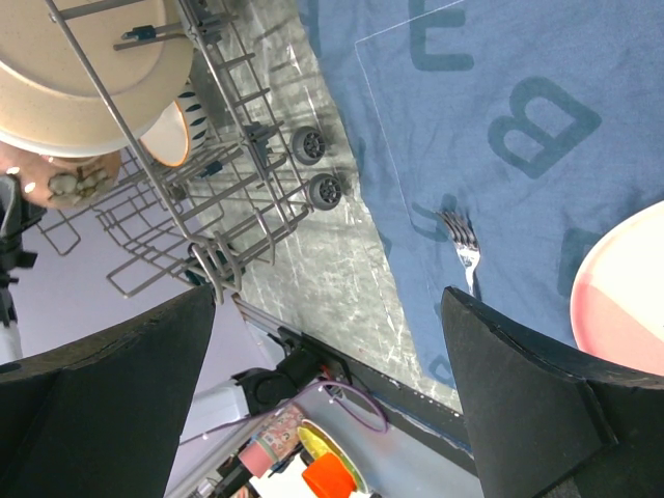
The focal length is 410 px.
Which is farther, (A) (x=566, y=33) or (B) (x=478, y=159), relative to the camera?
(B) (x=478, y=159)

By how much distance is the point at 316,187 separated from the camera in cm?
38.5

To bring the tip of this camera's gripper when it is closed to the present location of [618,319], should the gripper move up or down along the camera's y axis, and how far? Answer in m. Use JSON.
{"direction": "down", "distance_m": 0.026}

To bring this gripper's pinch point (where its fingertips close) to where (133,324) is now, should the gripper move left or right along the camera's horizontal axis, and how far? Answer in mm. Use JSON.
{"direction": "left", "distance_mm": 48}

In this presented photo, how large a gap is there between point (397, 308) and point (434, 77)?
26.0 cm

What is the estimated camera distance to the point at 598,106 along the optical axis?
0.202 meters

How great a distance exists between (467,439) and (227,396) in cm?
36.0

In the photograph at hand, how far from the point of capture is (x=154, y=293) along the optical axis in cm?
82.4

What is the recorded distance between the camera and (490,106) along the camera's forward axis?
243mm

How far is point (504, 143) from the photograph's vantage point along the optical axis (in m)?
0.249

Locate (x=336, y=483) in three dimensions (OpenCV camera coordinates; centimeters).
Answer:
(-0.8, 52.0, 88.8)

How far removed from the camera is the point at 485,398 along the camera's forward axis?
10.4 centimetres

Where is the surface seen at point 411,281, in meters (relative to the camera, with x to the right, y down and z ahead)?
(0.070, 0.034, 0.401)

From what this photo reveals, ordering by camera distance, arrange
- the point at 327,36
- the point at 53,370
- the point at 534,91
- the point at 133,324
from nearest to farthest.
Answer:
the point at 53,370 < the point at 133,324 < the point at 534,91 < the point at 327,36

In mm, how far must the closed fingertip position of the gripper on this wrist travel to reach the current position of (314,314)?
503

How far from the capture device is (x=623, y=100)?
7.59 inches

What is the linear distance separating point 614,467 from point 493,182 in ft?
0.763

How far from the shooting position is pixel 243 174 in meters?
0.556

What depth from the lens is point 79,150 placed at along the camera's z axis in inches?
12.60

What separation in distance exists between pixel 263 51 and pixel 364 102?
0.440ft

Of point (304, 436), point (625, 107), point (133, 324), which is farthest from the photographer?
point (304, 436)

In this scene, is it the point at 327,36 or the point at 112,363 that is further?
the point at 327,36

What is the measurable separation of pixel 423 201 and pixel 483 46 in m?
0.125

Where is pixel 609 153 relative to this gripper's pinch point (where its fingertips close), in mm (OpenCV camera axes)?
(145, -67, 60)

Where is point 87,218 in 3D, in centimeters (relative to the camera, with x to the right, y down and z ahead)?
(-46.1, -5.3, 73.6)

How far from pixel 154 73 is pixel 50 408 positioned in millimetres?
332

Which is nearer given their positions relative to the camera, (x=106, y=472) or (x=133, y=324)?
(x=106, y=472)
